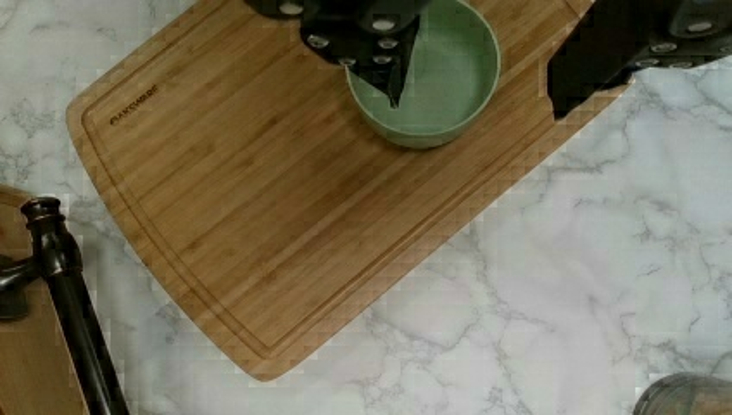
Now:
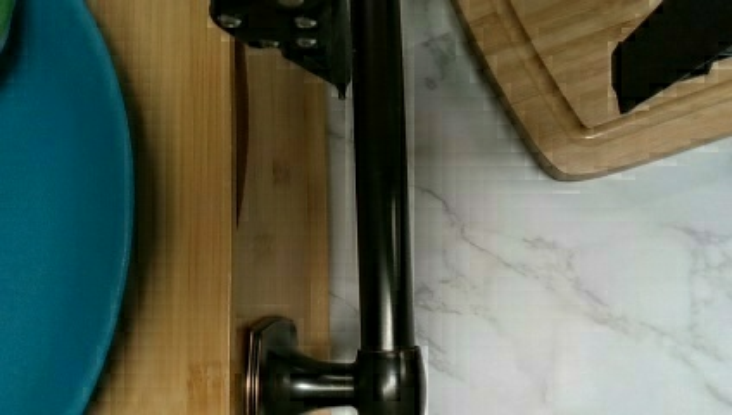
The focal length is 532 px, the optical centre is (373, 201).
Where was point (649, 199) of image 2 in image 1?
[326, 372]
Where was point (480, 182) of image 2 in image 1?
[221, 398]
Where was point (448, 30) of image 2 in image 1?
[169, 300]
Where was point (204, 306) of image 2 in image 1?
out of view
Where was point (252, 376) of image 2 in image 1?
out of view
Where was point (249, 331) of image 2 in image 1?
out of view
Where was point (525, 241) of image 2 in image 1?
out of view
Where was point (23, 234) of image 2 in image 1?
out of view
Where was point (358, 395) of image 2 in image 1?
out of view
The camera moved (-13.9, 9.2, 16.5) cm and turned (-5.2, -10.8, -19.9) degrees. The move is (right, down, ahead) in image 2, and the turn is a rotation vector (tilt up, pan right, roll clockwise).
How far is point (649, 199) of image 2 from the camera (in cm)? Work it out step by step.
Match in image 1: (326, 372)
Lens distortion: small
Without the rotation = (326, 372) rotated by (5.2, 10.8, 19.9) degrees = (379, 312)
Shift in x = 379 - 649 = -270 px
Pixels from centre = 379 - 373 = 6 px
Depth = (focal length × move right - pixels from centre × move ahead) / shift = (532 × (-13.9) - 6 × 16.5) / (-270) = (-7394.8 - 99) / (-270) = -7493.8 / (-270) = 27.8 cm
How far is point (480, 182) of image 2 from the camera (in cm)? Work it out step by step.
Match in image 1: (221, 398)
Lens distortion: small
Without the rotation = (221, 398) rotated by (5.2, 10.8, 19.9) degrees = (280, 296)
Shift in x = 280 - 480 = -200 px
Pixels from centre = 280 - 373 = -93 px
Depth = (focal length × move right - pixels from centre × move ahead) / shift = (532 × (-13.9) - (-93) × 16.5) / (-200) = (-7394.8 - (-1534.5)) / (-200) = -5860.3 / (-200) = 29.3 cm
